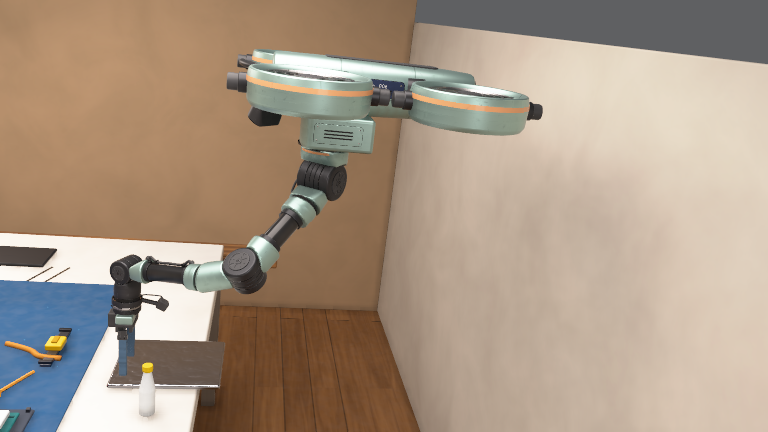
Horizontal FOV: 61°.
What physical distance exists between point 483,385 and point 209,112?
2.238 meters

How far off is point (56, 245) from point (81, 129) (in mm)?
1106

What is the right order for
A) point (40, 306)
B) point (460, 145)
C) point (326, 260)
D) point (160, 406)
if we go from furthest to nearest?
point (326, 260) → point (460, 145) → point (40, 306) → point (160, 406)

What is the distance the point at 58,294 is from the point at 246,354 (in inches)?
54.45

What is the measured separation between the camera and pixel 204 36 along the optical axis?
11.523 feet

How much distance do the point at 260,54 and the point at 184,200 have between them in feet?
7.553

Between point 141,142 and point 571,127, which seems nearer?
point 571,127

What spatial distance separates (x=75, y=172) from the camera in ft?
11.862

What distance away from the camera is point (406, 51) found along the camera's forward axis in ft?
12.197

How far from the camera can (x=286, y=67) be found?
1.372 metres

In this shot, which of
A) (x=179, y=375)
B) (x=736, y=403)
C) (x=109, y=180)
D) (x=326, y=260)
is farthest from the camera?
(x=326, y=260)

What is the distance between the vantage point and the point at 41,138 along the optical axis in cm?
353.2

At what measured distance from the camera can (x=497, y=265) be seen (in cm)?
220.3

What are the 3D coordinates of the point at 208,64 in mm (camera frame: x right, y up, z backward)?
(-960, 829, -3559)

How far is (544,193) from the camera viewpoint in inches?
74.06

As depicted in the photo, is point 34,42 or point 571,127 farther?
point 34,42

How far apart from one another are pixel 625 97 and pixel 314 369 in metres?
2.393

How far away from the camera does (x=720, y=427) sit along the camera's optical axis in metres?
1.132

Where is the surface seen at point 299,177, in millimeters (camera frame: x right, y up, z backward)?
(-204, 93, -1570)

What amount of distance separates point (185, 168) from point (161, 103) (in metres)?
0.383

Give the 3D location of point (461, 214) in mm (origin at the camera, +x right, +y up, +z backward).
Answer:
(312, 6, -2621)

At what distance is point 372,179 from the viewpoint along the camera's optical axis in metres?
3.916

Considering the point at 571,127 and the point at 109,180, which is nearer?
the point at 571,127
